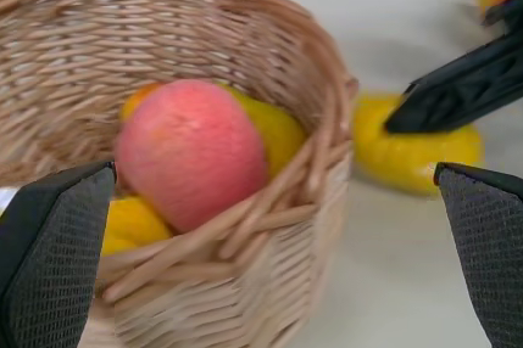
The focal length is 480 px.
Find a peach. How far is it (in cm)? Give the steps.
Pixel: (189, 149)
Edge pixels: (131, 186), (245, 115)
Size in pixels = sqrt((245 - 131)^2 + (186 - 115)^2) = 134 px
Real size: about 5.7 cm
Distance from the camera = focal length * real size / size in pixels = 480 * 5.7 / 134 = 20.4 cm
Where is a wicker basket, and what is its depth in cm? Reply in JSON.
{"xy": [7, 93], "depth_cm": 25.8}
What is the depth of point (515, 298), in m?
0.076
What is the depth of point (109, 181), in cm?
10.0
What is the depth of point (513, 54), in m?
0.216
